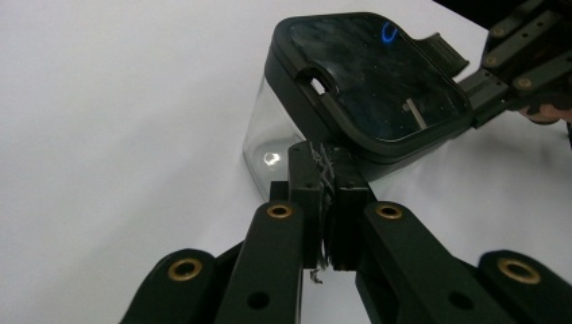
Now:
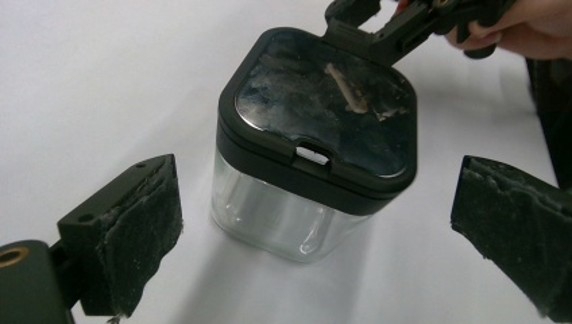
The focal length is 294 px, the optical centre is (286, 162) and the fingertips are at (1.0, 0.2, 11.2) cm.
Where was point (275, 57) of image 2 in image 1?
[354, 24]
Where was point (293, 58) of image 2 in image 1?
[368, 33]
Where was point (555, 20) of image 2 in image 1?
out of view
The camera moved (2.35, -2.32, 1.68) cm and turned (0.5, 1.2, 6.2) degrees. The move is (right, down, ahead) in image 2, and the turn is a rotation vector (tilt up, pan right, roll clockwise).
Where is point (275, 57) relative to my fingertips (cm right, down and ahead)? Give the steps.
Same point in image 1: (354, 24)
Lens distortion: small
Corrected for the turn = (354, 24) rotated by (-0.5, -1.2, -6.2) degrees = (332, 22)
Disparity in x = 332 - 275 = 57 px
Pixels from centre = 332 - 286 = 46 px
Depth = (focal length × move right - pixels from centre × move ahead) / disparity = (294 × 2.35 - 46 × 1.68) / 57 = (690.9 - 77.28) / 57 = 613.62 / 57 = 10.8 cm
Right of the camera = (x - centre x) × depth / focal length = (275 - 286) × 10.8 / 294 = -0.4 cm
Down from the camera = (y - centre y) × depth / focal length = (57 - 162) × 10.8 / 294 = -3.9 cm
From the fingertips = (right, down, depth) - fingertips = (-0.4, -3.9, 10.8) - (1.0, 0.2, 11.2) = (-1.4, -4.1, -0.4) cm
Between the fingers? no
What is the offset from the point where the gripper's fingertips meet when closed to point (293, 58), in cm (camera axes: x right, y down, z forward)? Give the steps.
Same point in image 1: (368, 33)
Lens distortion: small
Corrected for the turn = (368, 33) rotated by (-0.5, -1.2, -6.2) degrees = (347, 29)
Disparity in x = 347 - 293 = 54 px
Pixels from centre = 347 - 286 = 61 px
Depth = (focal length × move right - pixels from centre × move ahead) / disparity = (294 × 2.35 - 61 × 1.68) / 54 = (690.9 - 102.48) / 54 = 588.42 / 54 = 10.9 cm
Right of the camera = (x - centre x) × depth / focal length = (293 - 286) × 10.9 / 294 = 0.3 cm
Down from the camera = (y - centre y) × depth / focal length = (58 - 162) × 10.9 / 294 = -3.9 cm
From the fingertips = (right, down, depth) - fingertips = (0.3, -3.9, 10.9) - (1.0, 0.2, 11.2) = (-0.7, -4.1, -0.3) cm
Between the fingers? no
